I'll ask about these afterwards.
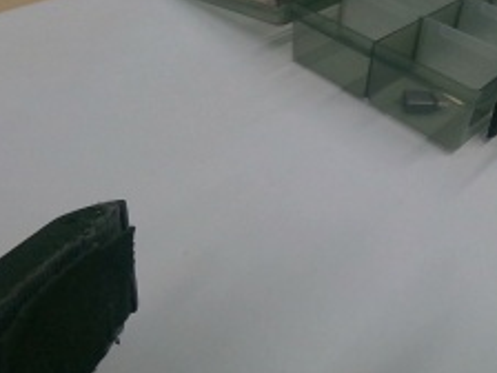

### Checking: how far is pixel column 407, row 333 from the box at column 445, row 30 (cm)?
17.8 cm.

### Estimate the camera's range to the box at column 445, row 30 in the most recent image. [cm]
26.6 cm.

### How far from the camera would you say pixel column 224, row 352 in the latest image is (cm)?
18.7 cm.

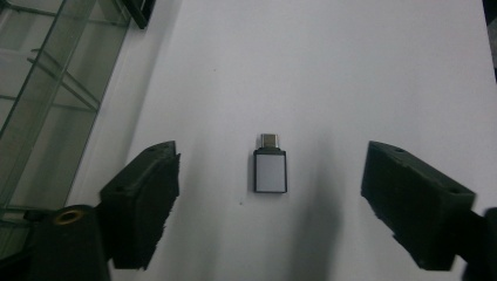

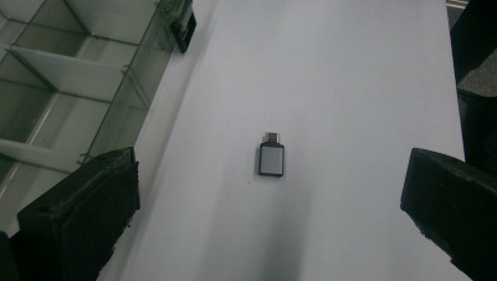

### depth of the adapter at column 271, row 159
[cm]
15.8 cm.

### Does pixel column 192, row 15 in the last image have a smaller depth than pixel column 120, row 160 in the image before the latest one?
No.

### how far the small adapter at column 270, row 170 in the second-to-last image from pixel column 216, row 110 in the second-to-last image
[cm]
4.0 cm.

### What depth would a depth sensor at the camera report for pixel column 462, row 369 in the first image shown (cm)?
17.4 cm.

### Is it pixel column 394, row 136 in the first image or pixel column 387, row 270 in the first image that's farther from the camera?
Pixel column 394, row 136 in the first image.

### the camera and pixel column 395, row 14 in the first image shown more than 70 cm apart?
No.

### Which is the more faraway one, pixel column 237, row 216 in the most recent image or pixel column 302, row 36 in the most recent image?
Pixel column 302, row 36 in the most recent image.

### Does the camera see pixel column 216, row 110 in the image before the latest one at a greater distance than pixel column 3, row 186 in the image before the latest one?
Yes.

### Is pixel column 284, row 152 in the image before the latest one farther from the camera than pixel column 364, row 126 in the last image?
No.

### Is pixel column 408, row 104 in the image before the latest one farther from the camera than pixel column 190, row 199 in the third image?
No.

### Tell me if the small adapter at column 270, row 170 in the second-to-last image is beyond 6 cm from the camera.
Yes.

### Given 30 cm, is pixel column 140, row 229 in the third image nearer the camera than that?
Yes.

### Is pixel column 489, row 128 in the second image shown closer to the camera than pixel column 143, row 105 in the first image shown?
Yes.

